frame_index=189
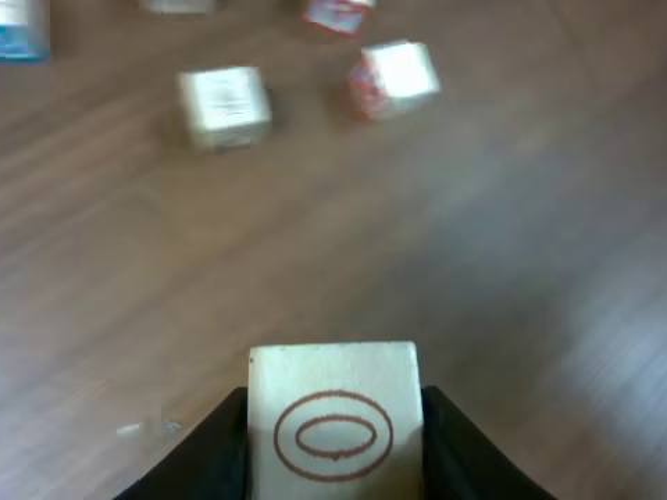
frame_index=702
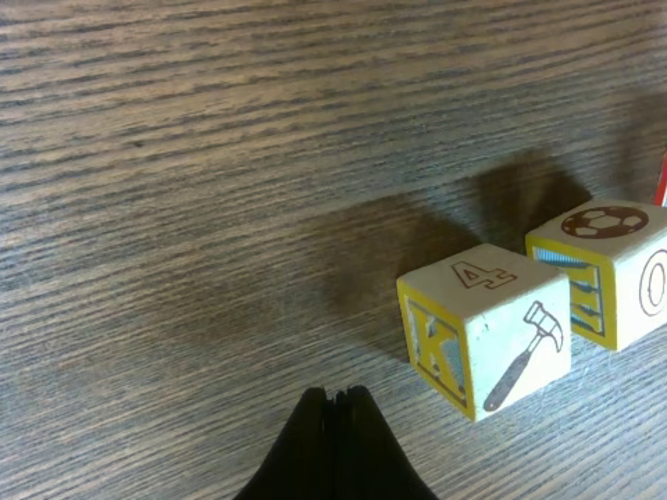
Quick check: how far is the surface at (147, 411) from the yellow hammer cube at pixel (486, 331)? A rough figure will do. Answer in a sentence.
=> I'd say 8 cm.
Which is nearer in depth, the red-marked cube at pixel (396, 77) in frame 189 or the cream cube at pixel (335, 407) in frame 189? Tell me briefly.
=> The cream cube.
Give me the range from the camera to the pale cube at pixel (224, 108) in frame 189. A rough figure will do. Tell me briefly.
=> Depth: 22 cm.
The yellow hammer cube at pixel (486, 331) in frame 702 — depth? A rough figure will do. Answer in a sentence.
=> The depth is 10 cm.
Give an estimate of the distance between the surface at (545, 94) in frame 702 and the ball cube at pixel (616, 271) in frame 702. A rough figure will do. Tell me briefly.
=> Best guess: 5 cm.
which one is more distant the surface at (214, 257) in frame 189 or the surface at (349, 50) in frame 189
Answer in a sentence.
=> The surface at (349, 50) in frame 189 is farther.
